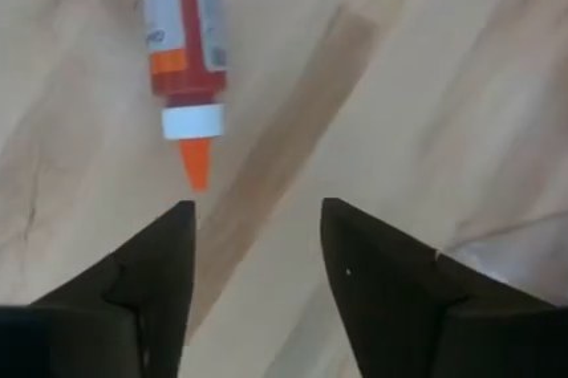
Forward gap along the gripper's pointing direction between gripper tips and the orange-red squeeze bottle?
89 millimeters
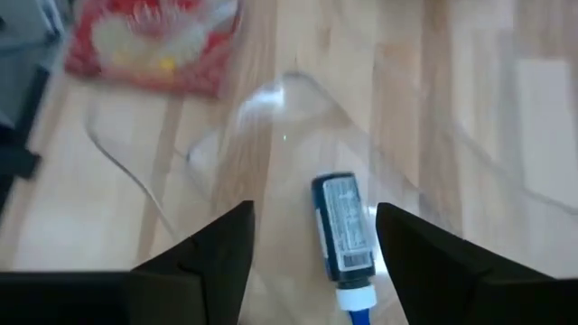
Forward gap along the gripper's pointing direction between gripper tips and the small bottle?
81 millimeters
